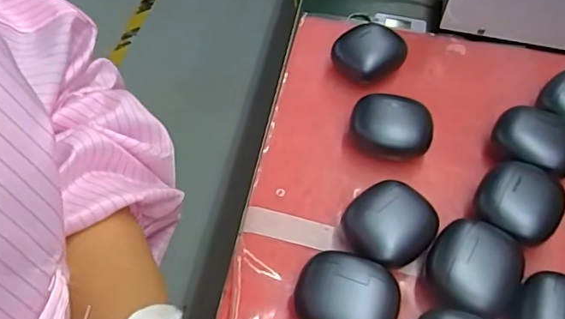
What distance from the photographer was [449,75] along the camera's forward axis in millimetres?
425

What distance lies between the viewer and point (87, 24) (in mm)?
283

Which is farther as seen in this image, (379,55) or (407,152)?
(379,55)

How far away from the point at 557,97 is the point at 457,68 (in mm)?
80

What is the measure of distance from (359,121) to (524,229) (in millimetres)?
126

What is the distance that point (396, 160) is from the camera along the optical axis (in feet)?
1.22

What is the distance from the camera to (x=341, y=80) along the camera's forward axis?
0.42 metres

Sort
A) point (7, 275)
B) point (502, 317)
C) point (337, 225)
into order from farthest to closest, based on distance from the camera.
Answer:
1. point (337, 225)
2. point (502, 317)
3. point (7, 275)

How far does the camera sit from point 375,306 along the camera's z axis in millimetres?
288

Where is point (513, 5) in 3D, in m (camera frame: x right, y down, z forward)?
(0.188, -0.125, 0.429)

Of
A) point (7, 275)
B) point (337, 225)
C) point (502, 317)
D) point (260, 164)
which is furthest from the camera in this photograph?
point (260, 164)

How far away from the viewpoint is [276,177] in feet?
1.21

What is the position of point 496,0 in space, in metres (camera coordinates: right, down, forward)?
(0.175, -0.130, 0.429)

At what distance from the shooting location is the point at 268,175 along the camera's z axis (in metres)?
0.37

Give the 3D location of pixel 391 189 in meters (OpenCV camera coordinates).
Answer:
(0.068, 0.018, 0.329)

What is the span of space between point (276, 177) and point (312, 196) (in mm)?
30

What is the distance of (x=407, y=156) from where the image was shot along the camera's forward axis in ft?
1.21

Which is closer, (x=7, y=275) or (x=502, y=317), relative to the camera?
(x=7, y=275)

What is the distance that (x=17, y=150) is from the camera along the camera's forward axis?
153 millimetres

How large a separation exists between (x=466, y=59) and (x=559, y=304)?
22.1cm

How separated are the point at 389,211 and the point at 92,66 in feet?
0.65

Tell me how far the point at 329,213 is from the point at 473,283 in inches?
3.81

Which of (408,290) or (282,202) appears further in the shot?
(282,202)
